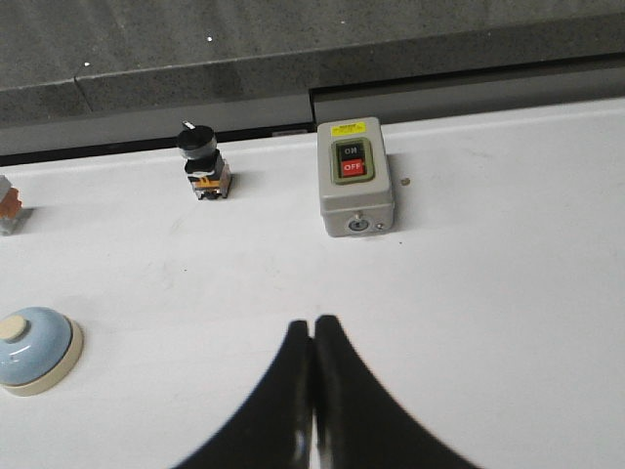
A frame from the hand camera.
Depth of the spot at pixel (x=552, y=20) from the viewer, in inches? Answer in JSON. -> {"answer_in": 16.8}
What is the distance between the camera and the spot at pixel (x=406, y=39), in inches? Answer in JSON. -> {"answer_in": 17.3}
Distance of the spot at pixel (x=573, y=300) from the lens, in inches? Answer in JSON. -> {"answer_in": 13.5}
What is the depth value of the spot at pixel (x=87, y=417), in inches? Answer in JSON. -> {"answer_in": 13.2}
